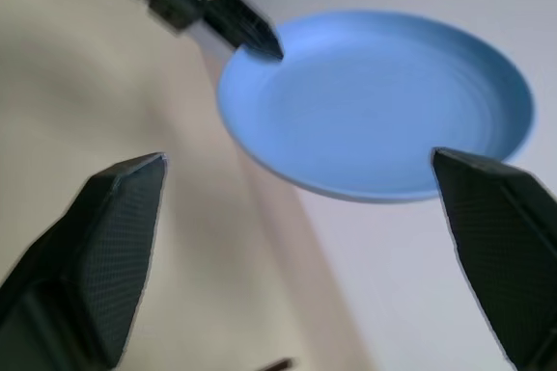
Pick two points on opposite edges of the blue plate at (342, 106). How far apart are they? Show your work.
Physical size: about 18.3 cm
Edge pixels: (218, 106), (534, 106)
Apparent size = 534 - 218 = 316 px
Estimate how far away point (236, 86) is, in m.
0.27
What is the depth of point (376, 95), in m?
0.25
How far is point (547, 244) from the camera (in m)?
0.06
